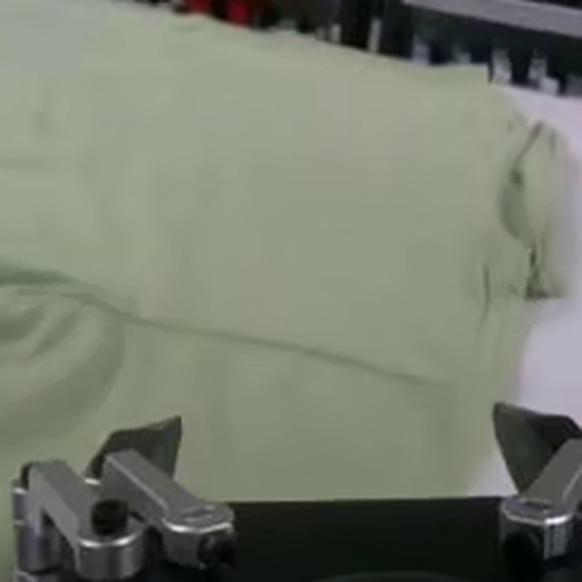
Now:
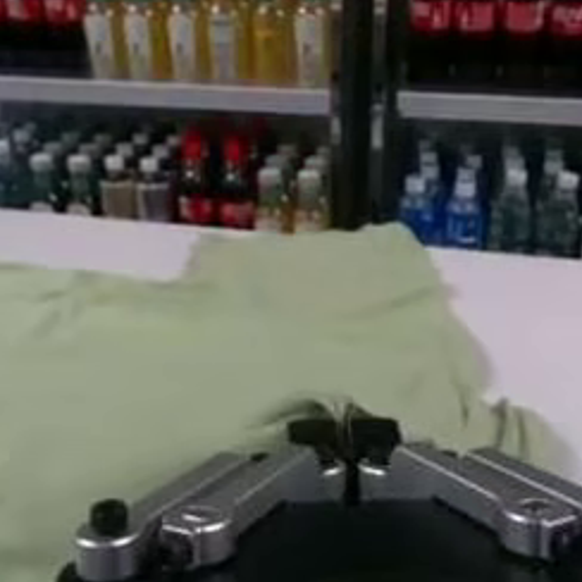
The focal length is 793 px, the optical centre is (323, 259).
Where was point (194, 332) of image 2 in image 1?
[220, 92]
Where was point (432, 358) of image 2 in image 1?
[423, 137]
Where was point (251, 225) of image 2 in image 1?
hidden
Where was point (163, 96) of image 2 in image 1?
out of view
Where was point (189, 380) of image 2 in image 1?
[217, 120]
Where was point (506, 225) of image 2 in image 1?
hidden
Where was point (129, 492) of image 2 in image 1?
[170, 177]
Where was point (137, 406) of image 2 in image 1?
[172, 130]
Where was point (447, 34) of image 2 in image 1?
out of view
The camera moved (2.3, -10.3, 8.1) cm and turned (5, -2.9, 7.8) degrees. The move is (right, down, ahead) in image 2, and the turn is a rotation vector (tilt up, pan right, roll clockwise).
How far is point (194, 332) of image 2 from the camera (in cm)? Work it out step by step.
Match in image 1: (220, 92)
Lens distortion: small
Corrected for the turn = (220, 92) rotated by (-5, 2.9, -7.8) degrees = (245, 176)
Shift in y = 176 - 332 = -156 px
Pixels from centre = 176 - 259 = -83 px
Depth = (focal length * move down - pixels from centre * move ahead) / shift = (793 * (-10.3) - (-83) * 8.1) / (-156) = (-8167.9 - (-672.3)) / (-156) = -7495.6 / (-156) = 48.0 cm
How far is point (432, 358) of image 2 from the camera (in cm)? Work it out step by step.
Match in image 1: (423, 137)
Lens distortion: small
Corrected for the turn = (423, 137) rotated by (-5, 2.9, -7.8) degrees = (450, 191)
Shift in y = 191 - 358 = -167 px
Pixels from centre = 191 - 259 = -68 px
Depth = (focal length * move down - pixels from centre * move ahead) / shift = (793 * (-10.3) - (-68) * 8.1) / (-167) = (-8167.9 - (-550.8)) / (-167) = -7617.1 / (-167) = 45.6 cm
